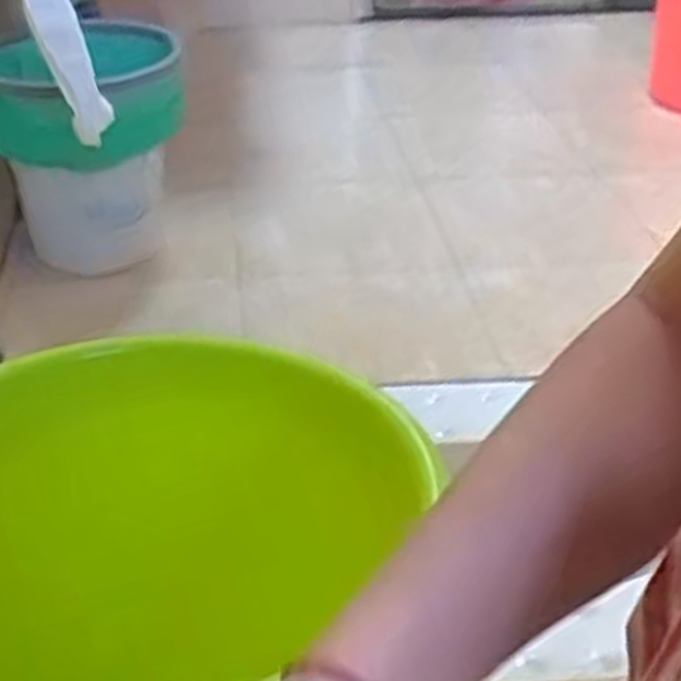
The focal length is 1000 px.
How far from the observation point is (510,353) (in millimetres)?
1192

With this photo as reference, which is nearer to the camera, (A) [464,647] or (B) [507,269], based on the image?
(A) [464,647]

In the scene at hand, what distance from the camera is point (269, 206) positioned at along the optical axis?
4.985ft

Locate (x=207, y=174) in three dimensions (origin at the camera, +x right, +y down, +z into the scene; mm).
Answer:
(-194, -241, 1453)

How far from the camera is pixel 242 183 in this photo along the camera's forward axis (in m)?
1.499

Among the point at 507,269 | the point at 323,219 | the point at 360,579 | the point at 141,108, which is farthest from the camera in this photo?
the point at 323,219

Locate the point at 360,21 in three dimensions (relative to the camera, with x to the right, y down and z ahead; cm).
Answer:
(4.4, -73.5, 234.8)

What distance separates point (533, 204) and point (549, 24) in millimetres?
1038

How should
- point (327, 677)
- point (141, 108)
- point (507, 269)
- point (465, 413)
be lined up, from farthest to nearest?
point (507, 269), point (141, 108), point (465, 413), point (327, 677)

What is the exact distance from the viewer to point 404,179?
1659 millimetres

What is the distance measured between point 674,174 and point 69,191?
37.39 inches

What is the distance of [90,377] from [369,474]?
0.202 m

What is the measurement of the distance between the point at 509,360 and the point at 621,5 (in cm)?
168.7

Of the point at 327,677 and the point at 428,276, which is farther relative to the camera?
the point at 428,276

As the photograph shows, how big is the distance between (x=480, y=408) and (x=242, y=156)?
627 millimetres

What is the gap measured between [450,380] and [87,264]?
48.0 cm

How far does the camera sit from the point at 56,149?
1144 millimetres

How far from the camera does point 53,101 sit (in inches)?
43.24

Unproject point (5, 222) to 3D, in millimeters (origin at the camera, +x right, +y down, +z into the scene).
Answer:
(-481, -169, 1409)

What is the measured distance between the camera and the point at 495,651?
1.100ft

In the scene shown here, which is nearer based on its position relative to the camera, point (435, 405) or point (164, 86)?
point (435, 405)

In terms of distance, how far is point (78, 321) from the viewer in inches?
50.87

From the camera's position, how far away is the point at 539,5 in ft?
8.031
